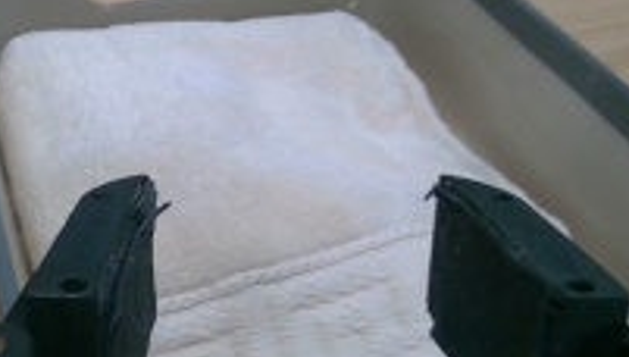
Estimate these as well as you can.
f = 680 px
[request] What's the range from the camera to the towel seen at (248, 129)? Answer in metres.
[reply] ~0.22 metres
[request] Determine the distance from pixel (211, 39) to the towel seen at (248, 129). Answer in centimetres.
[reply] ~6 centimetres
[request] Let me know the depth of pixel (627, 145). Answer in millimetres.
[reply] ~226 millimetres
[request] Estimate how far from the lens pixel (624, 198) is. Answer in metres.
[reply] ~0.23 metres
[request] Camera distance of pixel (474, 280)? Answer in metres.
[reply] ~0.09 metres
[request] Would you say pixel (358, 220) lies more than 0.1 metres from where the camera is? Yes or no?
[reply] yes
